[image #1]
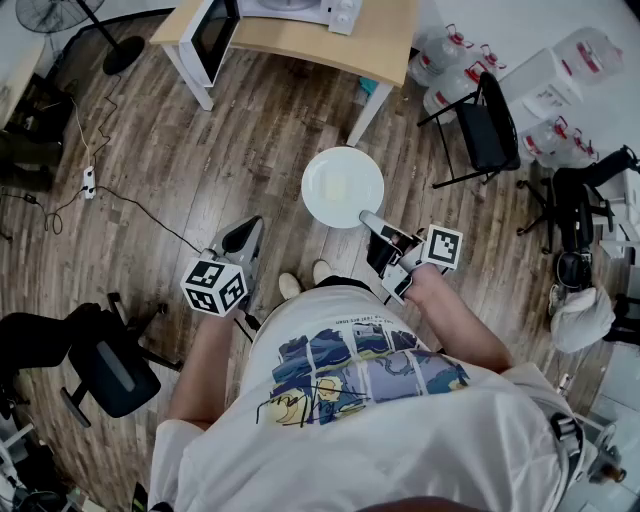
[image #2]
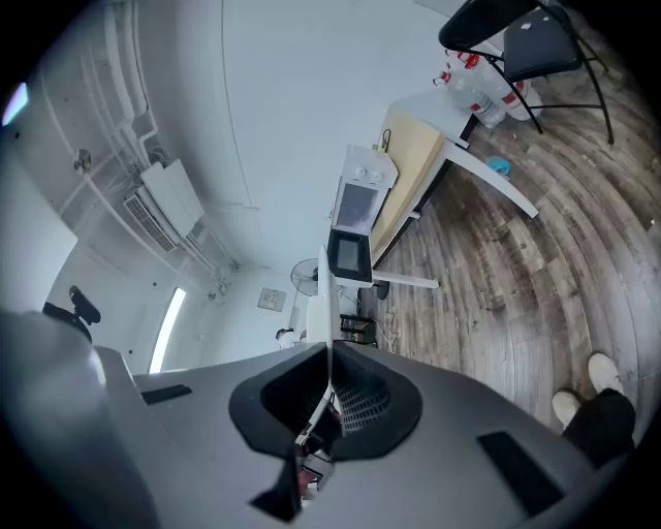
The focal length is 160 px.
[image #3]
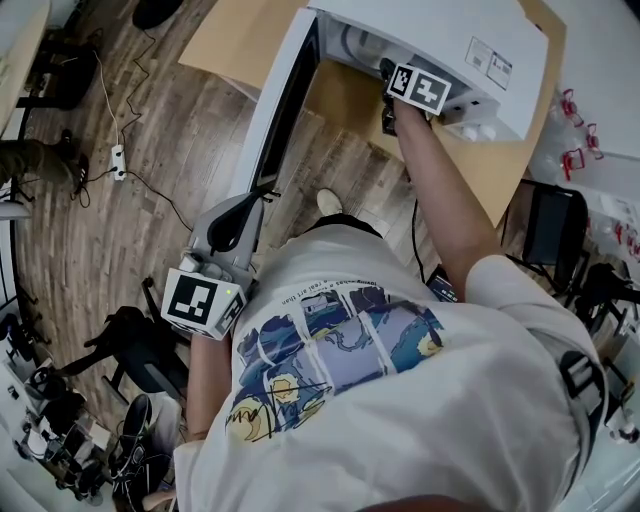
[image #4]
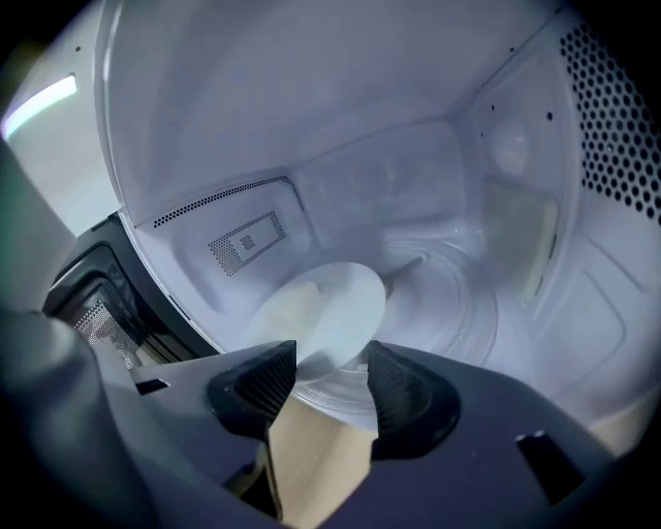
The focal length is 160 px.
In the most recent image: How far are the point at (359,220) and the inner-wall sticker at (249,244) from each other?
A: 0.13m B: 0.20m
B
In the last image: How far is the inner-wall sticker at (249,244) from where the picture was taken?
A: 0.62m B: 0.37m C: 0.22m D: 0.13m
C
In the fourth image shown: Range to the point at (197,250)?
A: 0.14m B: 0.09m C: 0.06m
A
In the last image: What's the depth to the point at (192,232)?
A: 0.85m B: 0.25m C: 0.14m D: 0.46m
C
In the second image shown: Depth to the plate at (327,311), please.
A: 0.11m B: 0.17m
A
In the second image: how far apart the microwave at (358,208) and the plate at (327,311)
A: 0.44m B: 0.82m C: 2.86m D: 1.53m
B
